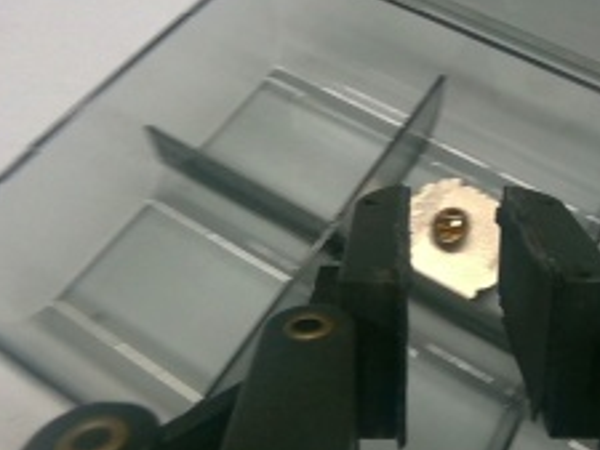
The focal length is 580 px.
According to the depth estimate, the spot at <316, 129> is 19.3 centimeters from the camera.
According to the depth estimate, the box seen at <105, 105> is 15.3 centimeters from the camera.
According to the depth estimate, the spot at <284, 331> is 7.0 centimeters from the camera.
